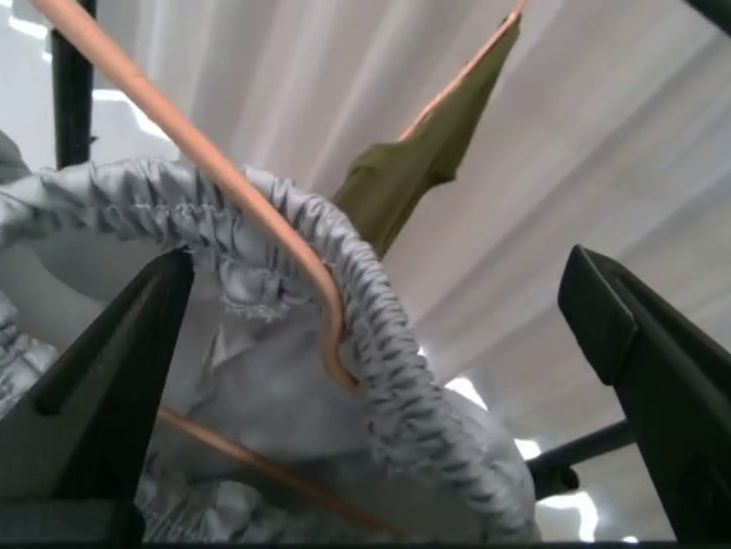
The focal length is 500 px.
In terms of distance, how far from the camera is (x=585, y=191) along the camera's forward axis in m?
0.972

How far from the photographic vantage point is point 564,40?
850 mm

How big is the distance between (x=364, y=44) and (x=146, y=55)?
707 mm

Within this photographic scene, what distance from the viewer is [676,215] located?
35.86 inches

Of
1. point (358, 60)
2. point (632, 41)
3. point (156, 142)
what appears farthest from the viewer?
point (156, 142)

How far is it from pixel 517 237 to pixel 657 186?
11.44 inches

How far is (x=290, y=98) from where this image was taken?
1232mm

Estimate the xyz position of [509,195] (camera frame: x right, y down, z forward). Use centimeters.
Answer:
(30.7, -16.9, 107.4)

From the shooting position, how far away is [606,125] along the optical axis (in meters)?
0.886

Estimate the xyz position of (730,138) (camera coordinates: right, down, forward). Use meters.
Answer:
(0.577, -0.216, 0.803)

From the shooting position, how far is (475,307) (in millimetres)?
1266

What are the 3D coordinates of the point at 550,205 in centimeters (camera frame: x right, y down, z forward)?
(37.8, -14.3, 103.0)

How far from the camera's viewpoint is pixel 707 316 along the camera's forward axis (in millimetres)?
983

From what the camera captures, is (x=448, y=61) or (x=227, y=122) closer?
(x=448, y=61)

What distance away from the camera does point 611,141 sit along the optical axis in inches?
35.17

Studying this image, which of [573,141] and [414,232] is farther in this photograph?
[414,232]

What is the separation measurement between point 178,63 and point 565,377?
1.311 metres

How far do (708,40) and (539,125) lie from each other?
0.283 metres

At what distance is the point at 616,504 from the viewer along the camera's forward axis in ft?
4.621

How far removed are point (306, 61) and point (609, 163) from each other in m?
0.694

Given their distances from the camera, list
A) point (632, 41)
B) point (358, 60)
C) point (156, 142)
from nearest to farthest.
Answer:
1. point (632, 41)
2. point (358, 60)
3. point (156, 142)

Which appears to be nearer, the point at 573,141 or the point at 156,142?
the point at 573,141

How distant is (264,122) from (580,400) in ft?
3.613
